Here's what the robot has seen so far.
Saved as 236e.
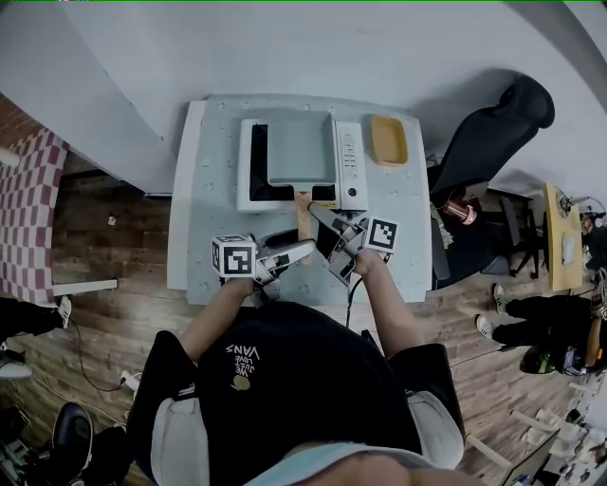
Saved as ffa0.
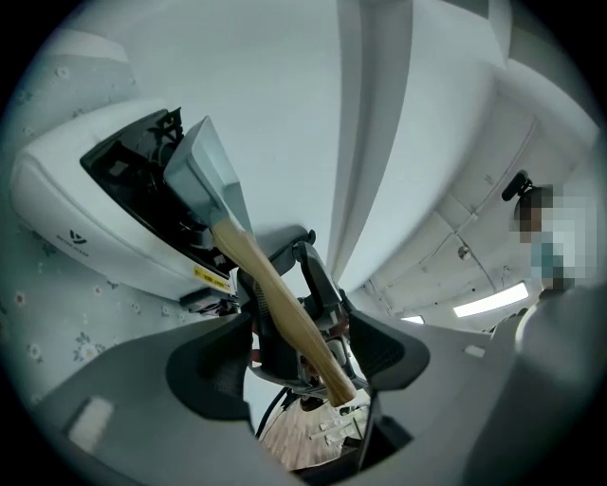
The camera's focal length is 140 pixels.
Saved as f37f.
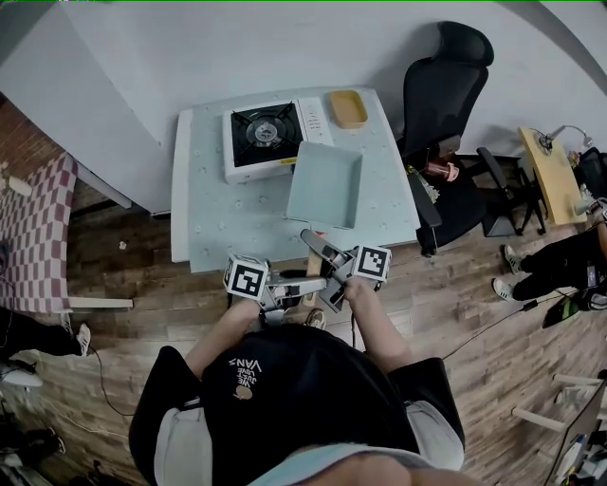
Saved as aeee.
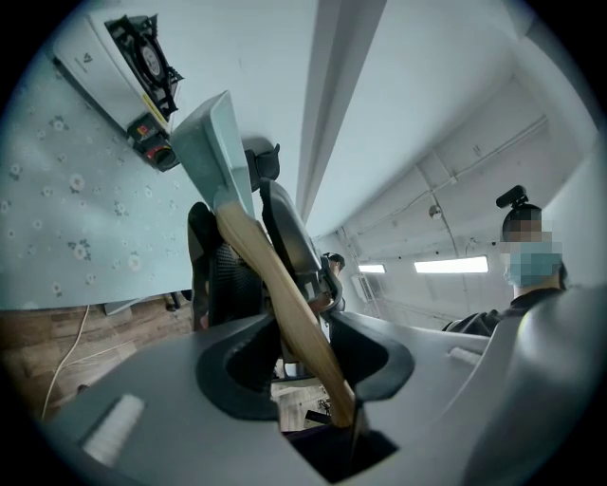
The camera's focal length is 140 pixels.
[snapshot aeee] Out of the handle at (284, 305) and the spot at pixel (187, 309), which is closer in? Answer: the handle at (284, 305)
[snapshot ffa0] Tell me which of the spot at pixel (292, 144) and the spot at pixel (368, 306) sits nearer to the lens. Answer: the spot at pixel (292, 144)
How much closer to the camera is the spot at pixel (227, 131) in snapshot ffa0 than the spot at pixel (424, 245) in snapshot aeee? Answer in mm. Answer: 1852 mm
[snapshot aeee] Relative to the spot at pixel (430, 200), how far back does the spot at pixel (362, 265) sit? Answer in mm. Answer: 2295 mm
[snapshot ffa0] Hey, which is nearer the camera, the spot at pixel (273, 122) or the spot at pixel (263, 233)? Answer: the spot at pixel (273, 122)
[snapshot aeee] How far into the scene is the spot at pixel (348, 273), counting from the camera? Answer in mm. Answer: 5061 mm
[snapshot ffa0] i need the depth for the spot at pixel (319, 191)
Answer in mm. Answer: 696 mm
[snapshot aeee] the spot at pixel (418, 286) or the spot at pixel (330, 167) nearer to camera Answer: the spot at pixel (330, 167)
